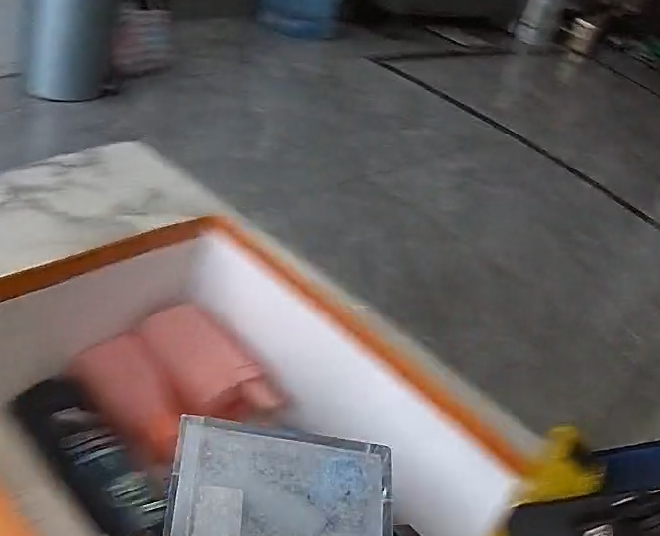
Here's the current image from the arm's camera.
I want to know how far the tape measure at 557,467 is from the camera. I need it in m. Tell me briefly.
Roughly 0.23m.
What's the distance from my viewpoint to the surface at 53,493? I need it in m. Answer in a sentence.
The depth is 0.37m.
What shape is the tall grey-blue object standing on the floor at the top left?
A cylinder
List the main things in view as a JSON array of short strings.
["open box with an orange rim", "pink rolled item", "black item with printing", "clear case", "yellow and black object", "marble-patterned surface", "grey floor", "grey-blue cylinder", "blue container"]
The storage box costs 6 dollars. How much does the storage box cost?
6 dollars
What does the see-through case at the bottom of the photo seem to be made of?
Clear plastic
Depth to the surface at 307,18, please. I need it in m. Answer in a sentence.
I'd estimate 2.33m.
